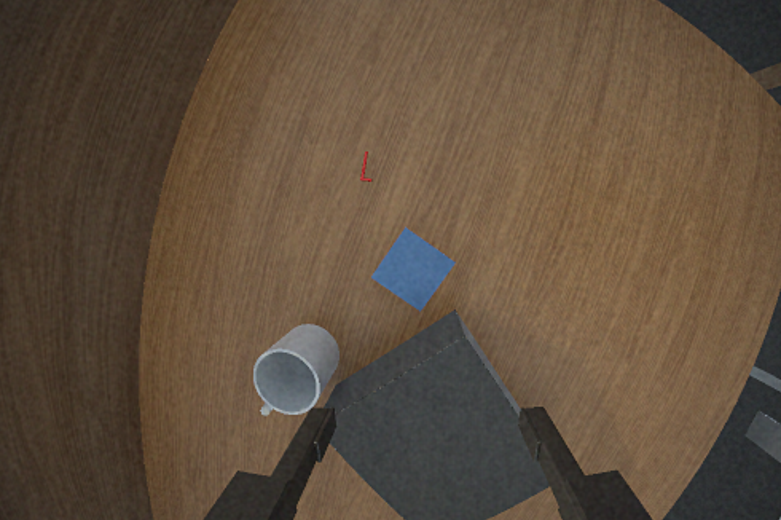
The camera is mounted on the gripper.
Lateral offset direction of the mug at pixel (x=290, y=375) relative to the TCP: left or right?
Left, no doubt.

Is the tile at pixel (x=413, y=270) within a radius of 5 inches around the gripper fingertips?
no

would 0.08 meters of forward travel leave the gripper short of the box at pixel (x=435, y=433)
yes

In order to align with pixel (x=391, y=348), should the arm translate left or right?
Confirmed: left.

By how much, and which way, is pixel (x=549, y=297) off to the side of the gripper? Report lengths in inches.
Should be 5.4 inches to the right.

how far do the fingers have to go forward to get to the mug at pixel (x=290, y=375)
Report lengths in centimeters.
20.7 centimeters or so.

